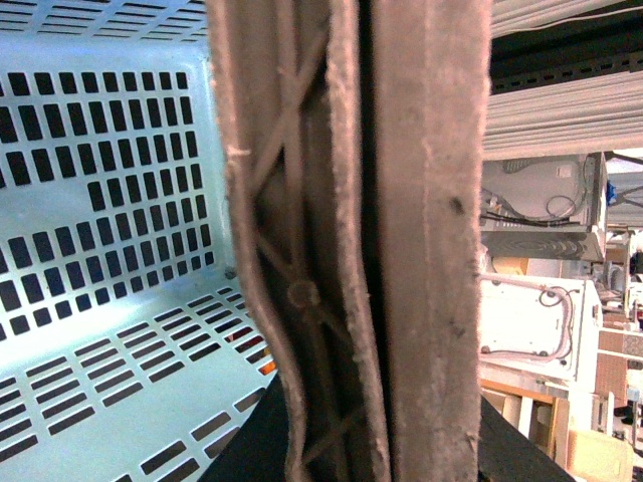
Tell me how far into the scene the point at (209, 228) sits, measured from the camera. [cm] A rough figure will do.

36 cm

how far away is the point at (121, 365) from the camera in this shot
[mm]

279 mm

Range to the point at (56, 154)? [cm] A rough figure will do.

26 cm

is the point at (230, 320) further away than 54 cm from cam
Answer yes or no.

No

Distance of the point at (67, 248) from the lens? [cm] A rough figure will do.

28 cm

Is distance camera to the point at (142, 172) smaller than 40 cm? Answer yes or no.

Yes

